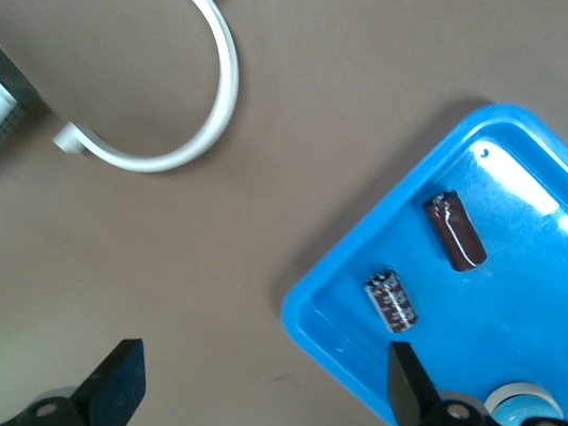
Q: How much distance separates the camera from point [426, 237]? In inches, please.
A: 14.0 in
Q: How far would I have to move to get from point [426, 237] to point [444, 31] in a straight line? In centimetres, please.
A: 16.6 cm
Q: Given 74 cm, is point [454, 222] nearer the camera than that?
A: yes
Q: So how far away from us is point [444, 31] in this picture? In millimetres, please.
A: 315 mm
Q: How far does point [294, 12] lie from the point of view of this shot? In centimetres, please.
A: 32.8 cm
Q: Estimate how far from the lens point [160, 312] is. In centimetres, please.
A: 41.7 cm
